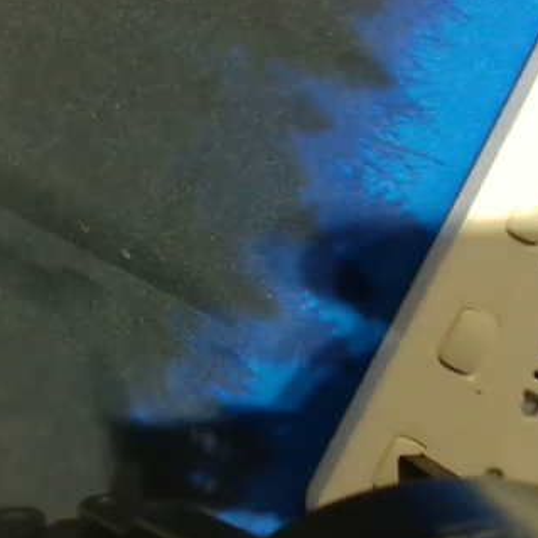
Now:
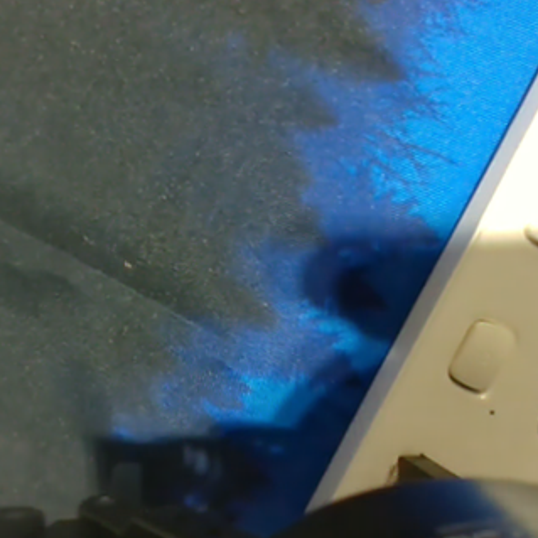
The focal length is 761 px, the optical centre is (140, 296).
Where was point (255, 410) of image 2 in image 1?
[260, 394]
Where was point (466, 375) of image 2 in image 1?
[454, 358]
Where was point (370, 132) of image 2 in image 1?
[364, 136]
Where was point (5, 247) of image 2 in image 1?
[28, 245]
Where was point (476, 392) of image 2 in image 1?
[463, 374]
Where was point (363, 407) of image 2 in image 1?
[360, 389]
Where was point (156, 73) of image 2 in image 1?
[166, 83]
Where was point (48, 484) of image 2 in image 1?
[70, 465]
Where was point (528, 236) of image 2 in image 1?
[509, 232]
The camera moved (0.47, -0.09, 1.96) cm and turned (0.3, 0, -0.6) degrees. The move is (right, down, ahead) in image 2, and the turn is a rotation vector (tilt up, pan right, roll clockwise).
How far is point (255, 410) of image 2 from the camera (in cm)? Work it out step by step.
Match in image 1: (260, 394)
Lens distortion: small
With the camera's turn undone = (260, 394) rotated by (-0.3, 0, 0.6) degrees = (259, 399)
Parallax in y = 399 - 410 = -11 px
Pixels from centre = 399 - 296 = 103 px
Depth = (focal length * move down - pixels from centre * move ahead) / parallax = (761 * (-0.09) - 103 * 1.96) / (-11) = (-68.49 - 201.88) / (-11) = -270.37 / (-11) = 24.6 cm
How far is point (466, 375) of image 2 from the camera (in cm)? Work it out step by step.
Match in image 1: (454, 358)
Lens distortion: small
With the camera's turn undone = (454, 358) rotated by (-0.3, 0, 0.6) degrees = (453, 365)
Parallax in x = 453 - 466 = -13 px
Pixels from centre = 453 - 140 = 313 px
Depth = (focal length * move right - pixels from centre * move ahead) / parallax = (761 * 0.47 - 313 * 1.96) / (-13) = (357.67 - 613.48) / (-13) = -255.81 / (-13) = 19.7 cm
